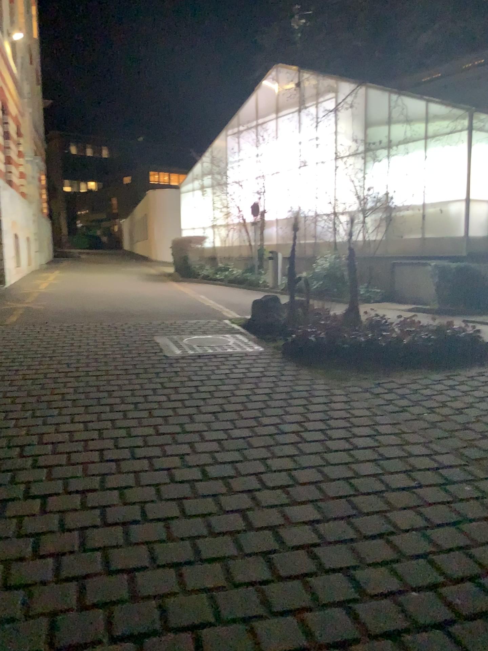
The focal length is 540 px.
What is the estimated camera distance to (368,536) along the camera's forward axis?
8.41ft

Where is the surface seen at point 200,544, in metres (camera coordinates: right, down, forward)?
(-0.19, 1.04, 2.47)

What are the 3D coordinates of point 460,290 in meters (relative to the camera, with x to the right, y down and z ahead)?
(1.88, -0.25, 4.66)

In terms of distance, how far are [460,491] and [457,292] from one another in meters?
2.15

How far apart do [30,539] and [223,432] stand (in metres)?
1.65

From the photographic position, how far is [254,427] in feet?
13.1

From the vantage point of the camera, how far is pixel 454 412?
4.32 meters

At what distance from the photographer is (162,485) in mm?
3037

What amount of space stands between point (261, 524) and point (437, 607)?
885 mm

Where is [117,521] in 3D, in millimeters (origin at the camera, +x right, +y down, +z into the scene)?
(-619, 997, 2645)

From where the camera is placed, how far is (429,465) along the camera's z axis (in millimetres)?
3348

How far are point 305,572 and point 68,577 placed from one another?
0.98 meters

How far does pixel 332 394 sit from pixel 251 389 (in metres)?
0.74

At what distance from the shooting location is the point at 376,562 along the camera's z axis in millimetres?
2365

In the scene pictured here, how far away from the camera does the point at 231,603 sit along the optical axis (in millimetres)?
2084

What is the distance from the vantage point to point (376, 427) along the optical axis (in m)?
4.02

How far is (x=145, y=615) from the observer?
1995mm
